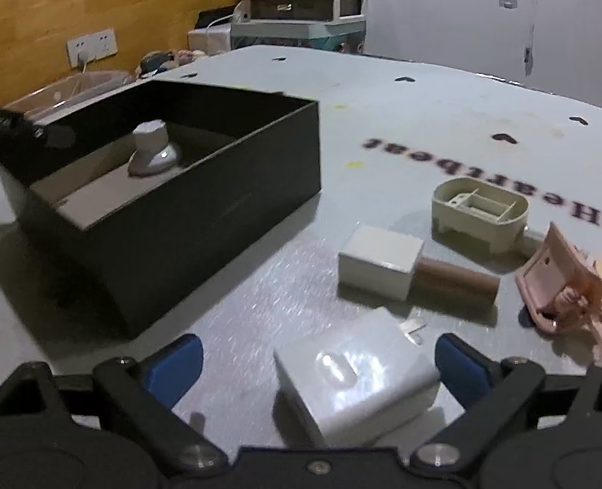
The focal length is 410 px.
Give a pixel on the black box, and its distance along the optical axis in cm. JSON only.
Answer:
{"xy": [226, 187], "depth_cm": 22.1}

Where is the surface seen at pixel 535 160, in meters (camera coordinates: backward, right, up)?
(-0.337, 0.224, 0.080)

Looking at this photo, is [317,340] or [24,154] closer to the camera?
[317,340]

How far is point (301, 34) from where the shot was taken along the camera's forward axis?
1079mm

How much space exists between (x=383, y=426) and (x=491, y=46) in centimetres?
122.3

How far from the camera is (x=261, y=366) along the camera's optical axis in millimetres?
184

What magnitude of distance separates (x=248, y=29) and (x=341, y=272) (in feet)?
3.968

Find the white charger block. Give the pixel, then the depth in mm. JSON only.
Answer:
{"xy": [357, 375], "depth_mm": 144}

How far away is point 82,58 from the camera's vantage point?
1.053 meters

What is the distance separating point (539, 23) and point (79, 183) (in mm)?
1189

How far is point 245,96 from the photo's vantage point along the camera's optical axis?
0.299 meters

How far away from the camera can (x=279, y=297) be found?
0.721 ft

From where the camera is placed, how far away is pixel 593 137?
1.271 ft

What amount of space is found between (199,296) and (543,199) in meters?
0.266

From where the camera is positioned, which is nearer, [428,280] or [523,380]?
[523,380]

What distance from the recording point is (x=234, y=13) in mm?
1348

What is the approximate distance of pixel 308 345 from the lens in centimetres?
15.7

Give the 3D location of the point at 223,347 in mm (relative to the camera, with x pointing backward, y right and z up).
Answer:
(-193, -38, -51)

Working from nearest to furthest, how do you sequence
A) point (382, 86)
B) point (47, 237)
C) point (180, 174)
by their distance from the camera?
point (180, 174)
point (47, 237)
point (382, 86)
